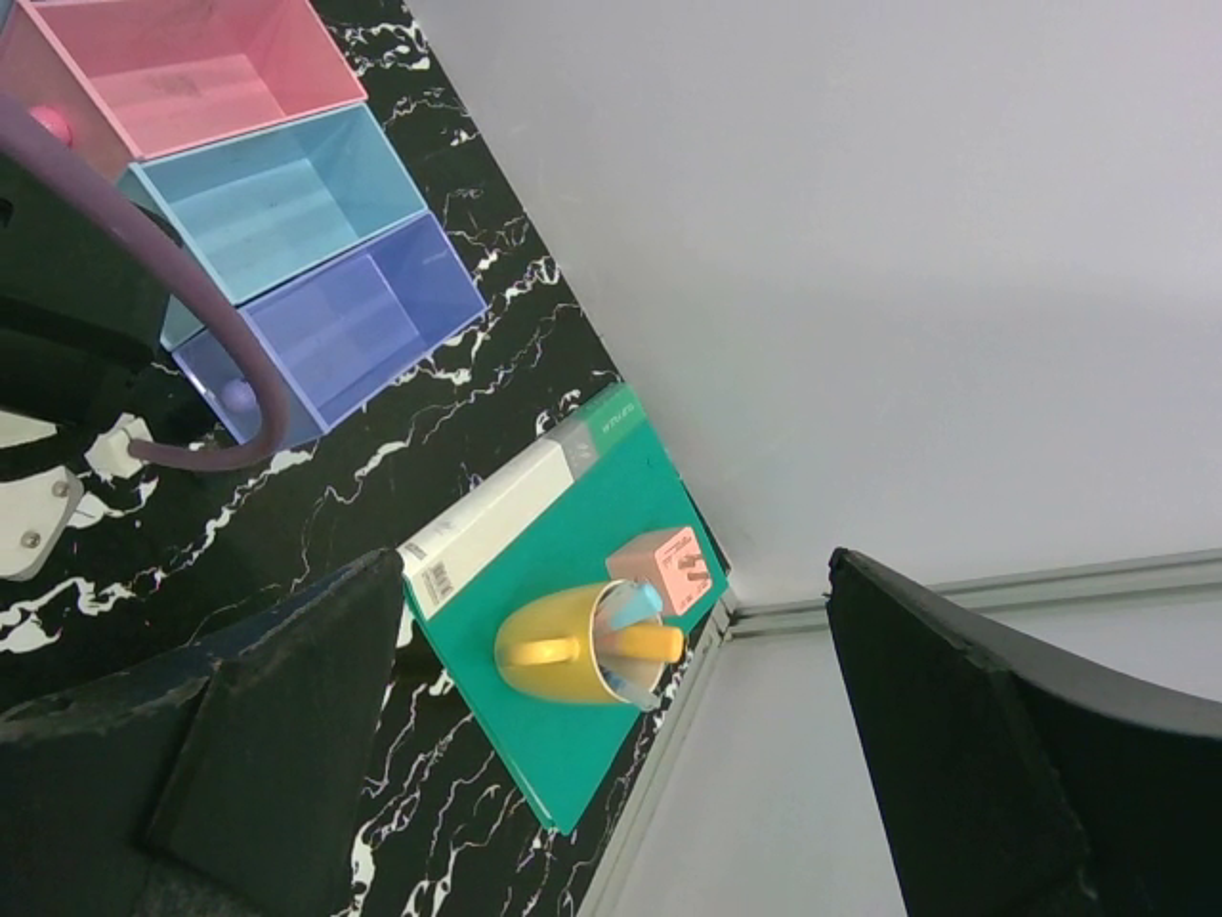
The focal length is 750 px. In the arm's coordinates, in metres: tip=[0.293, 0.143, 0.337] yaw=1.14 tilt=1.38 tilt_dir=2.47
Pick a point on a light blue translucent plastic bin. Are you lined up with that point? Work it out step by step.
Light blue translucent plastic bin: at (264, 205)
Going straight down, the gripper lands at: (75, 687)
Offset right in the picture ≈ 0.030 m
Offset up in the picture ≈ 0.296 m
Picture right, in the arm's axes = (cos(yaw), sin(yaw)) = (cos(1.14), sin(1.14)) = (0.418, 0.909)
Picture up, in the arm's axes = (-sin(yaw), cos(yaw)) = (-0.909, 0.418)
Move = offset right · picture right + offset up · picture up = 0.030 · (0.418, 0.909) + 0.296 · (-0.909, 0.418) = (-0.257, 0.151) m
New position = tip + move = (0.293, 0.143) + (-0.257, 0.151) = (0.036, 0.294) m
Distance to move = √((-0.257)² + 0.151²) = 0.298 m
Lined up (within 0.02 m)? 0.298 ≥ 0.02, so no
